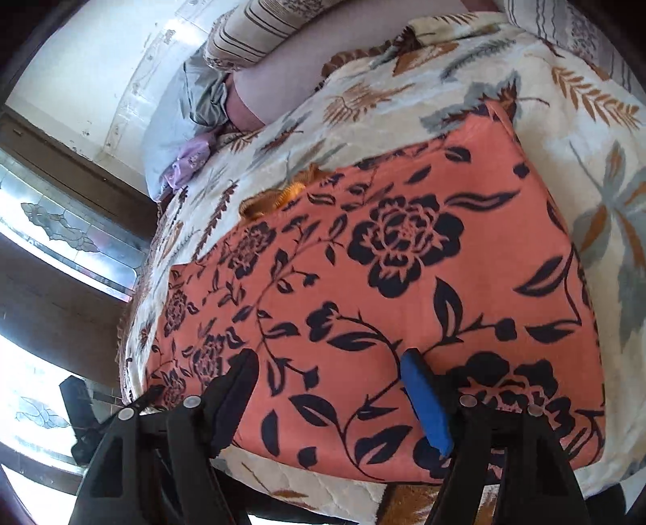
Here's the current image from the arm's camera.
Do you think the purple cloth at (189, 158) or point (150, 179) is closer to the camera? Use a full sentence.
Between point (150, 179) and the purple cloth at (189, 158), the nearer to the camera turns out to be the purple cloth at (189, 158).
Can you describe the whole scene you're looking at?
I'm looking at a bed or similar padded surface with a leaf-patterned cover, seen at a tilt. A coral-coloured fabric piece with dark flowers lies on it, with pillows and crumpled cloth towards the far end. Bright glass panels with dark frames are on the left, and black gripper parts show at the bottom.
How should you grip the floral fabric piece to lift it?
Pinch an edge or corner gently.
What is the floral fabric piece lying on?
It is lying on a pale cover with a leaf pattern.
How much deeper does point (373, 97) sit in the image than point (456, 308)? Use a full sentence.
Depth-wise, point (373, 97) exceeds point (456, 308) by 18.8 centimetres.
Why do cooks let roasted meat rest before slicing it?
Resting helps the meat hold on to more of its juices when it is cut.
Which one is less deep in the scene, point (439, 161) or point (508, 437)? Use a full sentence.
Of point (439, 161) and point (508, 437), the camera is closer to point (508, 437).
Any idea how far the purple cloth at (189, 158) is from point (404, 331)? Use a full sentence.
The distance separating the purple cloth at (189, 158) and point (404, 331) is roughly 76.3 centimetres.
